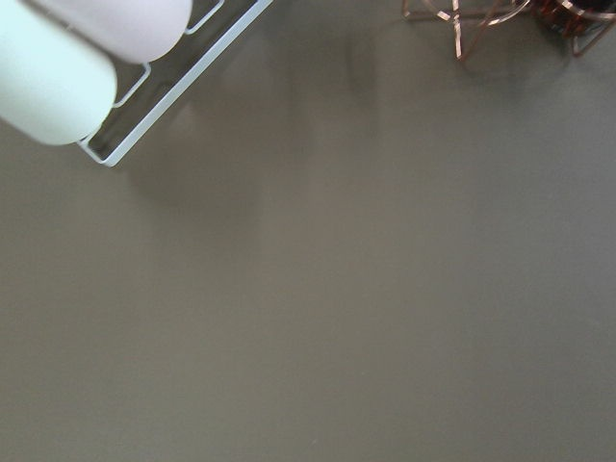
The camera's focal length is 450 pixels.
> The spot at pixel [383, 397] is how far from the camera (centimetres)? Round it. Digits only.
33
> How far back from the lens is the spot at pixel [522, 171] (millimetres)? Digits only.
348
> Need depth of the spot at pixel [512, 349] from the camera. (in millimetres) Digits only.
331
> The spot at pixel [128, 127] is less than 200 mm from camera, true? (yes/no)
no
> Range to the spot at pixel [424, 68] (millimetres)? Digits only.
362
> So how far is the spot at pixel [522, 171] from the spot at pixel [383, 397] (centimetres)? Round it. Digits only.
20
